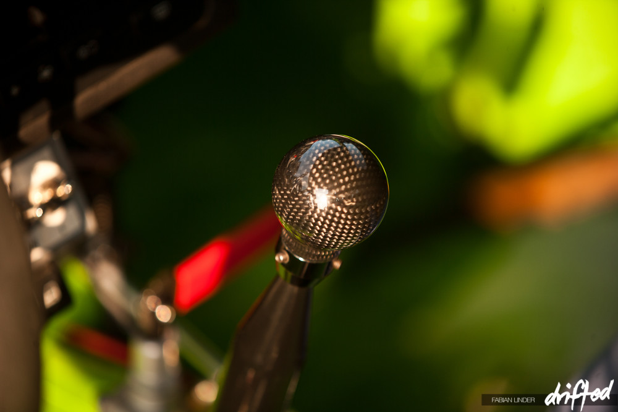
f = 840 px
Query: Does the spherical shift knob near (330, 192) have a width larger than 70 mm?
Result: No
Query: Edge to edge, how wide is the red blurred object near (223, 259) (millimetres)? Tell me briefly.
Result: Maybe 25 mm.
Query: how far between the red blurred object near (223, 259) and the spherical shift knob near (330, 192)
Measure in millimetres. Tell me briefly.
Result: ~220 mm
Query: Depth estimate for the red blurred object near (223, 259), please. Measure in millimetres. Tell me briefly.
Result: Somewhere near 548 mm.
